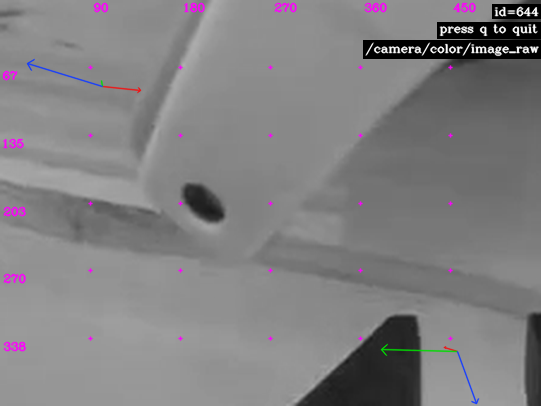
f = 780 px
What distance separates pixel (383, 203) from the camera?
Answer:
about 0.214 m
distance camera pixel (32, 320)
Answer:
about 0.271 m
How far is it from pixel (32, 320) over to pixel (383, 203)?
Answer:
about 0.127 m
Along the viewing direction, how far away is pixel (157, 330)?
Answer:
about 0.256 m
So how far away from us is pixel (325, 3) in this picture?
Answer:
about 0.127 m
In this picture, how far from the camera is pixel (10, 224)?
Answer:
about 0.260 m
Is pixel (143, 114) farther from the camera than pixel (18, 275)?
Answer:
no
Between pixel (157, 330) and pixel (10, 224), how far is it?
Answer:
about 0.056 m
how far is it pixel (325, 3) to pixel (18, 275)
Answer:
about 0.173 m
